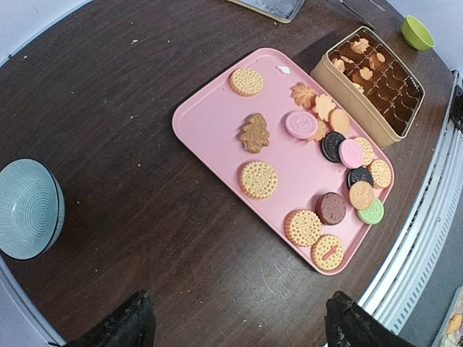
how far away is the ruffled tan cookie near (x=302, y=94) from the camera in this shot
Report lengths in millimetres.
342 mm
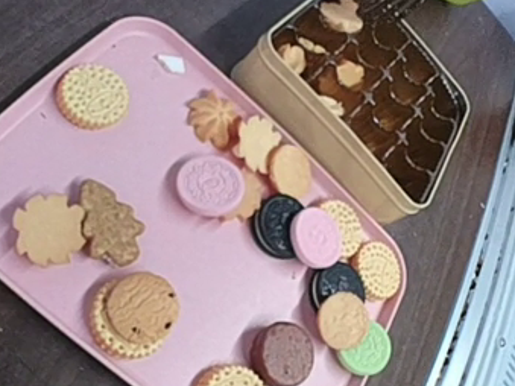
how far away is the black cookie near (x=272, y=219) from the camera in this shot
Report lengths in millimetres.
356 mm
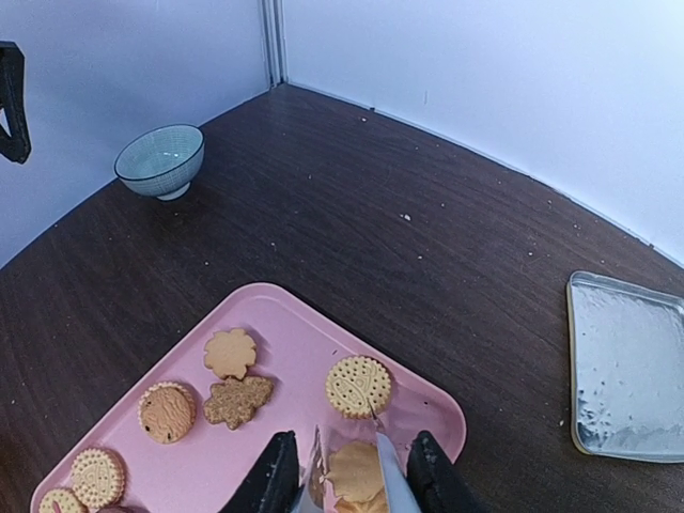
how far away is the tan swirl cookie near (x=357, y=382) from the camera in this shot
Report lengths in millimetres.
252 mm
